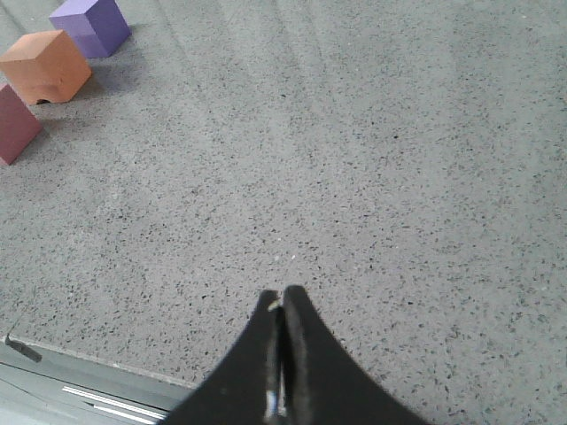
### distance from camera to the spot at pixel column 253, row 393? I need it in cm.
about 6.9 cm

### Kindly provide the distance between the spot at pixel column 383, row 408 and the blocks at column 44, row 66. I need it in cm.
about 52.9 cm

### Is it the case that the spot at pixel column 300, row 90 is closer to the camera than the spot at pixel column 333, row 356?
no

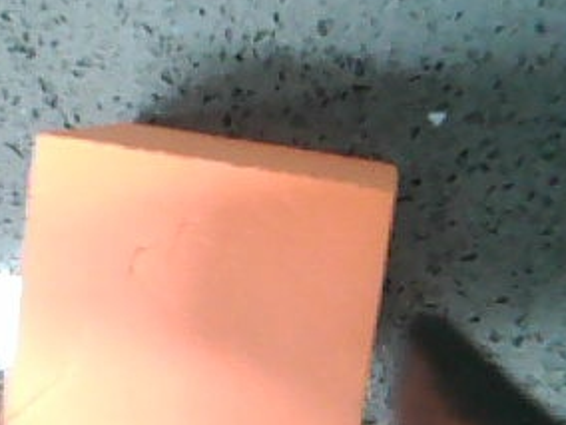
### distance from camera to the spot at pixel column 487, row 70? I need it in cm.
about 20.6 cm

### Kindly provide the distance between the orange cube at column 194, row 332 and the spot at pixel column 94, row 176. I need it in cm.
about 3.0 cm

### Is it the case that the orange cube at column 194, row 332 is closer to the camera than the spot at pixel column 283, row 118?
yes

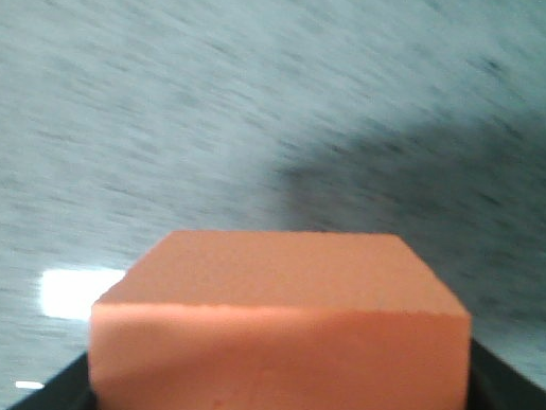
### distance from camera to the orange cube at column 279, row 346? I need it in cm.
about 7.6 cm

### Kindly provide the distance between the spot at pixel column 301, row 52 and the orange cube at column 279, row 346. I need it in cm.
about 11.9 cm

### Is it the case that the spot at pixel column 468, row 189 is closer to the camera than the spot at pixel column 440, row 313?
no

